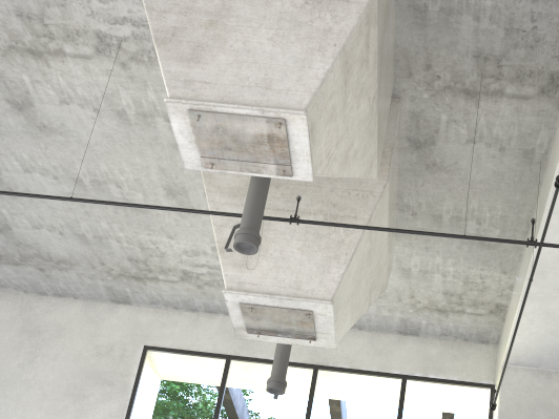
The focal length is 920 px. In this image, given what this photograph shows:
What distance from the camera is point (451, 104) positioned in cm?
1070

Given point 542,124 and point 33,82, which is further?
point 33,82

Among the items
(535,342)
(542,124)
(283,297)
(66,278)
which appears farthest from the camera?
(66,278)

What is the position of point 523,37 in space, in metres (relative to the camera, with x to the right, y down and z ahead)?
(2.51, -1.75, 9.69)

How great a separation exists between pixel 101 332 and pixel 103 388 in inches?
41.6

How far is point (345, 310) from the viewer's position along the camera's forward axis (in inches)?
395

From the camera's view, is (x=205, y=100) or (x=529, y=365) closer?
(x=205, y=100)

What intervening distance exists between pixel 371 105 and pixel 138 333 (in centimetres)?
870

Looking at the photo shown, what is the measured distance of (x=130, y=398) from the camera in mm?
15212

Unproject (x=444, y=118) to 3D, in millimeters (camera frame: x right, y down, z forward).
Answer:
(1923, -1050, 10899)

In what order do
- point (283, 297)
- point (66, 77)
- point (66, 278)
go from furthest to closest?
point (66, 278) > point (66, 77) > point (283, 297)

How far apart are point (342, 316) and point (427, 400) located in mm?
20992

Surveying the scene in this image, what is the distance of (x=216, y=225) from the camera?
32.8ft

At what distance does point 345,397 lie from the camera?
29.4m

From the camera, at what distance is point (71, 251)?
15.1 meters

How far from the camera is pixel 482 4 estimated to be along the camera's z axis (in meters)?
9.47

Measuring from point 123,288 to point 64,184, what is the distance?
9.37 ft

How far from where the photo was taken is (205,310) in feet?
52.3

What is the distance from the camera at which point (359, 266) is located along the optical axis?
10.1m

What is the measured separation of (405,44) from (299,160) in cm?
331

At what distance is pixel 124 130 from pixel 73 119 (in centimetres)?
64

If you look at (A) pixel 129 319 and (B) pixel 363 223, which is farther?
(A) pixel 129 319

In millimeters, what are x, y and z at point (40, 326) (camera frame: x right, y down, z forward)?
(-4092, 2018, 16181)
